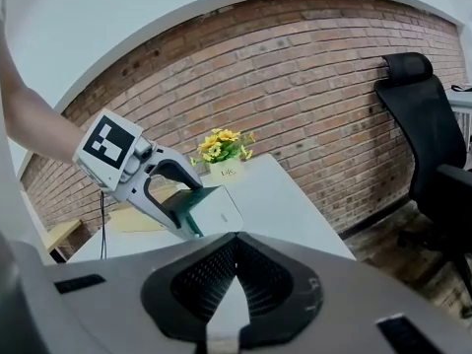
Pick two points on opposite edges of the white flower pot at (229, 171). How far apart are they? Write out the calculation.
Physical size ≈ 11.9 cm
Edge pixels: (211, 175), (243, 166)
Size in the image = sqrt((243 - 211)^2 + (175 - 166)^2) = 33 px
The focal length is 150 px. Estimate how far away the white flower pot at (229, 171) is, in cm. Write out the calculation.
Distance from the camera = focal length * physical size / size in the image = 150 * 11.9 / 33 = 54.1 cm
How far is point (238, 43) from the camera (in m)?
0.544
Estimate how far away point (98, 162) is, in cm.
14.0
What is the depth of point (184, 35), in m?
0.530
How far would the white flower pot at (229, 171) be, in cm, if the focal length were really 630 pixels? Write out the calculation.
Distance from the camera = focal length * physical size / size in the image = 630 * 11.9 / 33 = 227.2 cm
